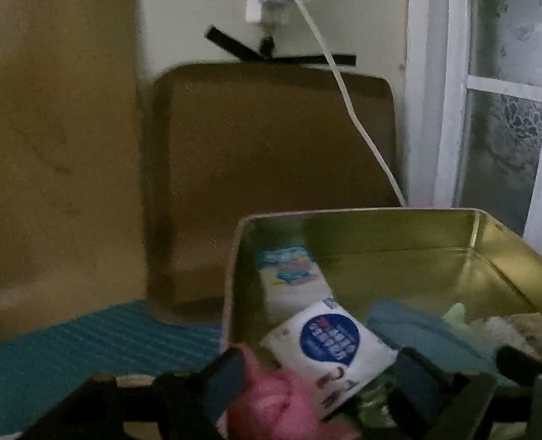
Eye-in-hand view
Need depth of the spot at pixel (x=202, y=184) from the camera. 16.8 inches
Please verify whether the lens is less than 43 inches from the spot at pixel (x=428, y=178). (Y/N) Y
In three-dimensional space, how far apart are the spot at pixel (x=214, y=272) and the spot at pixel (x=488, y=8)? 21.7 inches
